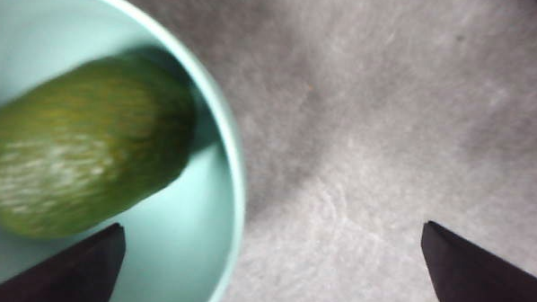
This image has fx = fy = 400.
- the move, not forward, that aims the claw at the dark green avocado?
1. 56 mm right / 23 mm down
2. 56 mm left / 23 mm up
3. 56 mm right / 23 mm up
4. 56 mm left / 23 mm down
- 2.
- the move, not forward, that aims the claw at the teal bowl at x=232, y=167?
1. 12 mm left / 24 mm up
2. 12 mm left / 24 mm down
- 1.
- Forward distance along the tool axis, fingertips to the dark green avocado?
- 7 mm
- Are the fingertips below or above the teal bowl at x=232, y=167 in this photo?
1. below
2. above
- 1.
